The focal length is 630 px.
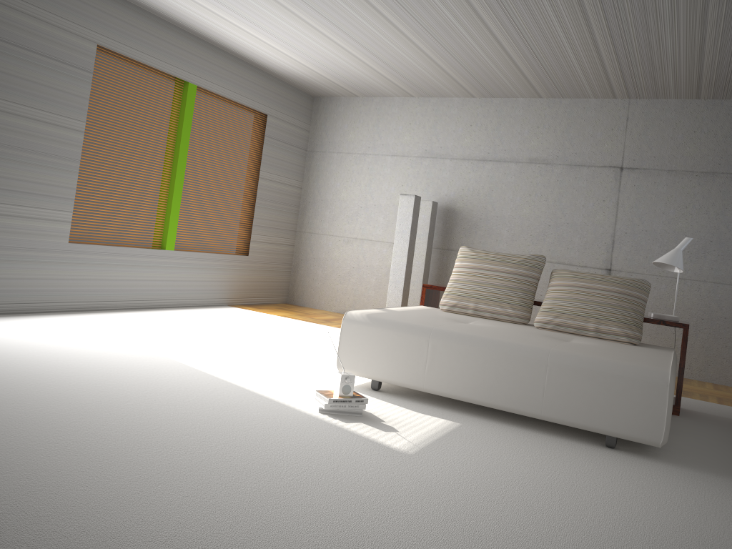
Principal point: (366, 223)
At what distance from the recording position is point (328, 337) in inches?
262

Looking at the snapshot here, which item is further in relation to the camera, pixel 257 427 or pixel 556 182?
pixel 556 182

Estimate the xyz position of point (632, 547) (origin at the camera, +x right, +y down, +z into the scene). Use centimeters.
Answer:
(101, 122, 238)

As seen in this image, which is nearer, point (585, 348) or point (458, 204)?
point (585, 348)

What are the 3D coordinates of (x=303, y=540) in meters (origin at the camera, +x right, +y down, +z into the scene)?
(-0.21, 1.05, 2.10)

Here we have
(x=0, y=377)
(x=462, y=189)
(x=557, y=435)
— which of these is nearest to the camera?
(x=0, y=377)

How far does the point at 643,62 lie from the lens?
6.23 meters

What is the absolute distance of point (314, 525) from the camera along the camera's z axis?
223cm

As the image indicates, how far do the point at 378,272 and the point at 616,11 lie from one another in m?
4.78

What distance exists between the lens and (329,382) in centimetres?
453

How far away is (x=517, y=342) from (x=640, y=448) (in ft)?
3.08

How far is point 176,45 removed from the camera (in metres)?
6.99

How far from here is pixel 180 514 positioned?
218 cm

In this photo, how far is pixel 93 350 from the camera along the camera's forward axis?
4557mm

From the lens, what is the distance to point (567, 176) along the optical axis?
7.78m

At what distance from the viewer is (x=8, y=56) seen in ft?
17.5

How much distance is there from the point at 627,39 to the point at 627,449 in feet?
12.0

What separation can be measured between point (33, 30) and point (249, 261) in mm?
3977

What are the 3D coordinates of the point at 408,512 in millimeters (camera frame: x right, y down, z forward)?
(164, 1113, 2441)

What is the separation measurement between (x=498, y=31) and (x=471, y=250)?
206 centimetres

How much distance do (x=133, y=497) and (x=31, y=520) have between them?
0.35m

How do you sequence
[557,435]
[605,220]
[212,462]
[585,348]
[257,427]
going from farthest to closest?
1. [605,220]
2. [585,348]
3. [557,435]
4. [257,427]
5. [212,462]

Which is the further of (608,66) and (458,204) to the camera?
(458,204)
